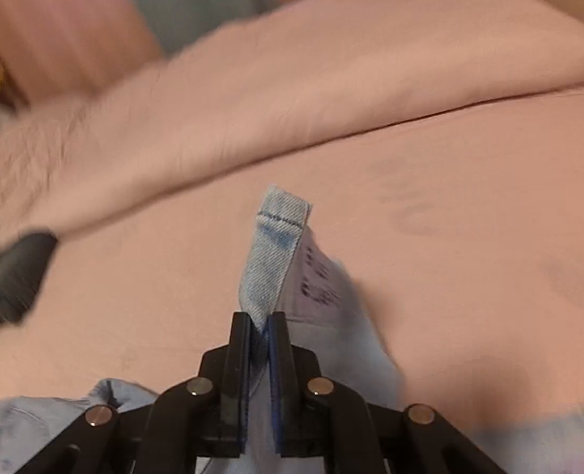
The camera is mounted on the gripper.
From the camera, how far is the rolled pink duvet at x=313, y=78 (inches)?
Roughly 19.5 inches.
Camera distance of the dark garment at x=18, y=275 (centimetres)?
About 48.6 centimetres.
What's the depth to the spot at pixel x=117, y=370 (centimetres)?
Close to 34.5 centimetres.
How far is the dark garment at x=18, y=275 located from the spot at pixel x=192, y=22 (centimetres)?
That's roughly 101.7 centimetres.
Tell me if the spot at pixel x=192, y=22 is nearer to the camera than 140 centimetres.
yep
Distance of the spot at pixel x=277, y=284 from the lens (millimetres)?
It's roughly 148 millimetres from the lens.
